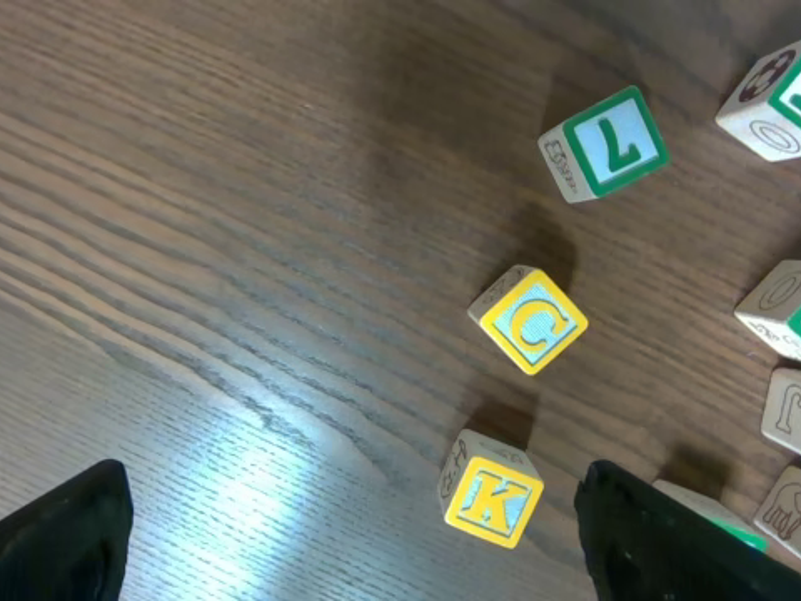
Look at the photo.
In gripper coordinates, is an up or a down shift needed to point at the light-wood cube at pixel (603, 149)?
up
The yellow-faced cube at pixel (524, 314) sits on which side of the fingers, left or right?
right
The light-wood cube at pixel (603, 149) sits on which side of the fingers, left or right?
right
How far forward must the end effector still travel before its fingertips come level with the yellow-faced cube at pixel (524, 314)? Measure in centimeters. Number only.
10.5
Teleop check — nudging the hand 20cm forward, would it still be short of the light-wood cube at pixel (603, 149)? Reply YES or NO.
NO
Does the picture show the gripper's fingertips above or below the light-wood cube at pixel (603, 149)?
below
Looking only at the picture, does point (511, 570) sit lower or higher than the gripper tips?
lower
